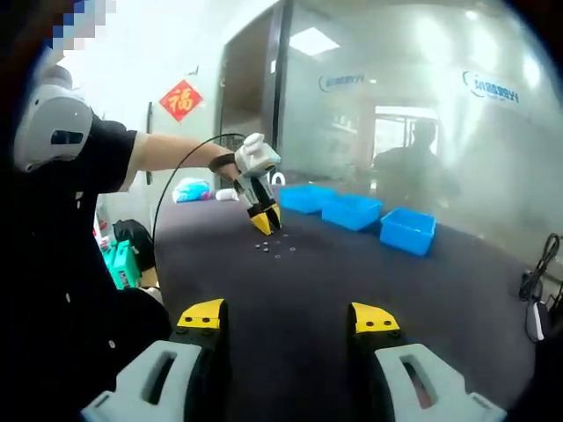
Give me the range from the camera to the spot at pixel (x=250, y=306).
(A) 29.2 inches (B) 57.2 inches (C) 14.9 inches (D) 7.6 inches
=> (D) 7.6 inches
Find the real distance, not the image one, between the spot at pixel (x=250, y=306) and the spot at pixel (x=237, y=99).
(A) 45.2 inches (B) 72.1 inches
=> (B) 72.1 inches
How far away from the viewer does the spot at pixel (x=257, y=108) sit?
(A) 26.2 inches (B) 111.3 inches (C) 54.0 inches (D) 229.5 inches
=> (C) 54.0 inches
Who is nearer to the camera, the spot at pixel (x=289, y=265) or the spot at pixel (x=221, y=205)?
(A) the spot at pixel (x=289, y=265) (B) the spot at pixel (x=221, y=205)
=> (A) the spot at pixel (x=289, y=265)
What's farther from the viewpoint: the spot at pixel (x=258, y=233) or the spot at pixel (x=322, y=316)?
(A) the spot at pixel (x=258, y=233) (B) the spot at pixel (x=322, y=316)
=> (A) the spot at pixel (x=258, y=233)
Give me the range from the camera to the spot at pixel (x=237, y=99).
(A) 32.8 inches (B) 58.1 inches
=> (B) 58.1 inches
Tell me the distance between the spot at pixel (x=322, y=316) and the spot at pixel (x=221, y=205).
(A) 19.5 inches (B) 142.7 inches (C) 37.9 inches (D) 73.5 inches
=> (A) 19.5 inches
